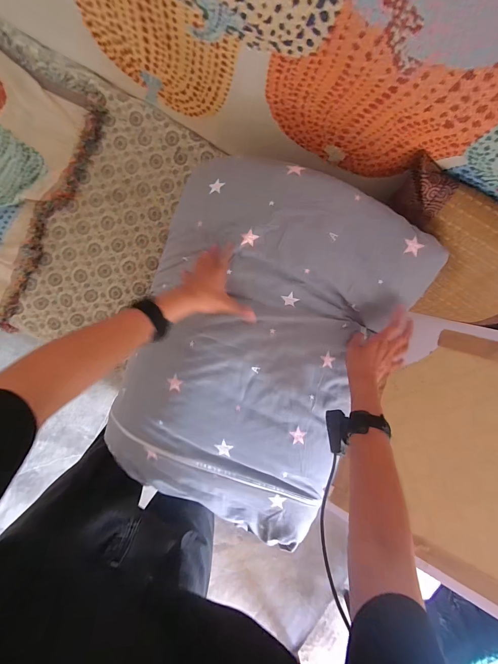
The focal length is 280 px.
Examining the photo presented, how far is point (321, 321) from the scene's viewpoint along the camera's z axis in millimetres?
514

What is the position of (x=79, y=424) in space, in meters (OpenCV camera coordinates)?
(-0.723, 0.394, 1.207)

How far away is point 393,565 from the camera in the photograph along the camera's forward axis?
0.297 m

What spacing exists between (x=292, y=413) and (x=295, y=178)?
0.419 meters

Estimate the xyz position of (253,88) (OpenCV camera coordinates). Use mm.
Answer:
(9, -525, 608)

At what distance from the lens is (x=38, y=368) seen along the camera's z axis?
289 mm

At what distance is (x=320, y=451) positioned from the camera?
0.536 meters

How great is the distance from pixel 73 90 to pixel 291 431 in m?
0.902

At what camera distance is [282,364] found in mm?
509

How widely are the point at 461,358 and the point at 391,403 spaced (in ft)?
0.635

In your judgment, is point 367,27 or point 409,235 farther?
point 409,235

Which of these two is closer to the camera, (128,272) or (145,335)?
(145,335)

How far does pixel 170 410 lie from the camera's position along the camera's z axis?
50.8cm

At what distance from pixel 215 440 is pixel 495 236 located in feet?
1.976

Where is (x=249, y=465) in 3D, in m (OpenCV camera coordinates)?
(0.000, 0.241, 0.510)

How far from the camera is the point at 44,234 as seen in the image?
70.4 cm

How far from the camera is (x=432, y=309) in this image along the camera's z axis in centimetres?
66.3

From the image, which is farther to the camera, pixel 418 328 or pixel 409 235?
pixel 418 328

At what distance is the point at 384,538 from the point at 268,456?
8.79 inches

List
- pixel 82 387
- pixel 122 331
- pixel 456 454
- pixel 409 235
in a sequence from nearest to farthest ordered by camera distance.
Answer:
pixel 82 387, pixel 122 331, pixel 409 235, pixel 456 454

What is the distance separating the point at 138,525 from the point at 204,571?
14.5 centimetres

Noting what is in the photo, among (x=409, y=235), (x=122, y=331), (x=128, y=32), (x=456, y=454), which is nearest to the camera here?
(x=122, y=331)

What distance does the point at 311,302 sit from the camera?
0.518m
